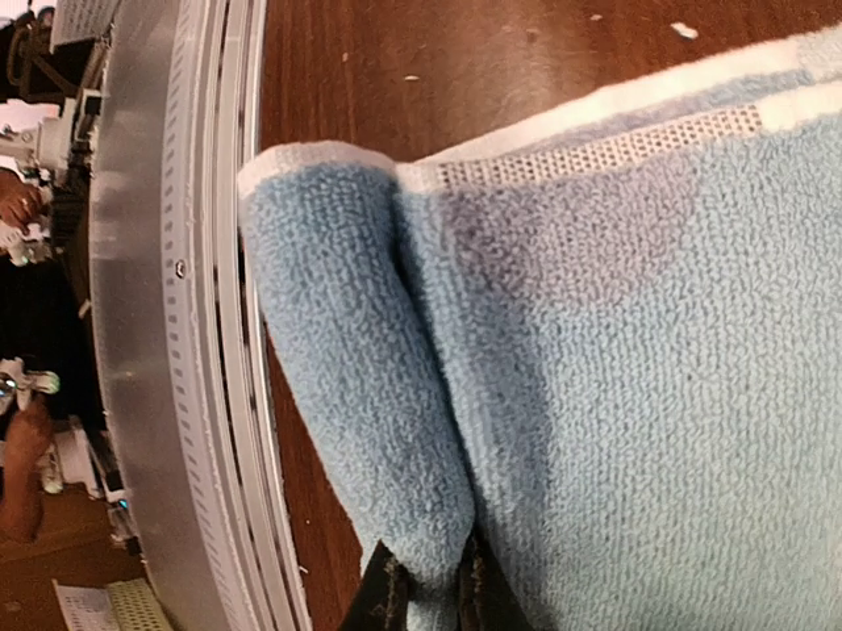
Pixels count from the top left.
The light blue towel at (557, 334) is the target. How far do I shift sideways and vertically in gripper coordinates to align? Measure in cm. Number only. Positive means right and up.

(2.1, 5.2)

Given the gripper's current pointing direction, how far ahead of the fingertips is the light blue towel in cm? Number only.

0.7

